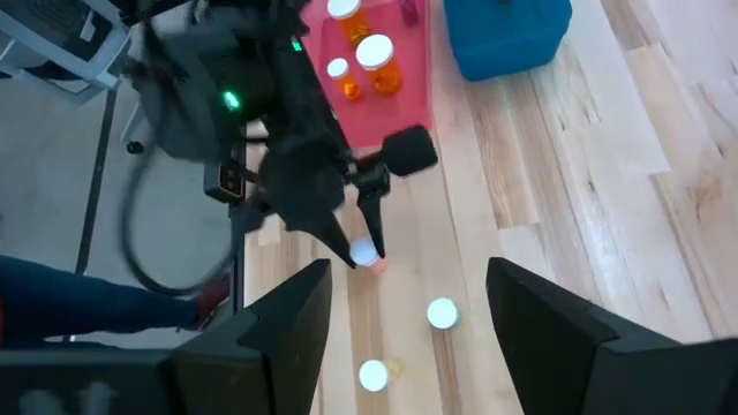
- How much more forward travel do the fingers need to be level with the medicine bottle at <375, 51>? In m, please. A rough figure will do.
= 0.39
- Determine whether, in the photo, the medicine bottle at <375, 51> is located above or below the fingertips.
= above
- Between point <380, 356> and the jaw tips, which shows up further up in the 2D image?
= the jaw tips
